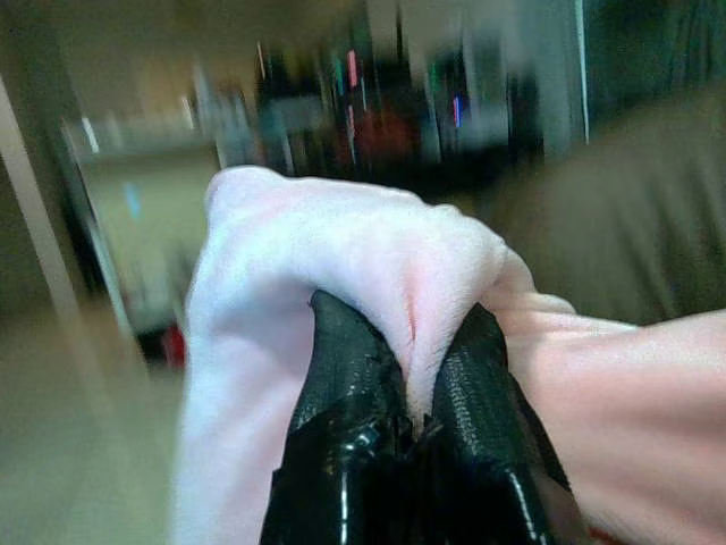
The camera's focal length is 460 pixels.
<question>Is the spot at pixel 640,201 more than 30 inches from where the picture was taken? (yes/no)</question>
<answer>No</answer>
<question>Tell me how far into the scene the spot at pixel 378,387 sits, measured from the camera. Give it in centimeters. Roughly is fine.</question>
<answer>About 6 centimeters</answer>
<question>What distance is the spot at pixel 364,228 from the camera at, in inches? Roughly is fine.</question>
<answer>About 3 inches</answer>
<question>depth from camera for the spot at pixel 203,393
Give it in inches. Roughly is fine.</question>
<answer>About 5 inches</answer>
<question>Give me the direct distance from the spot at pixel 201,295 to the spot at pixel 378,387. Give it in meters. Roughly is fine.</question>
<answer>About 0.08 meters</answer>
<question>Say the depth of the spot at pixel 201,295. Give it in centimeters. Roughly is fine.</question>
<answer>About 13 centimeters</answer>
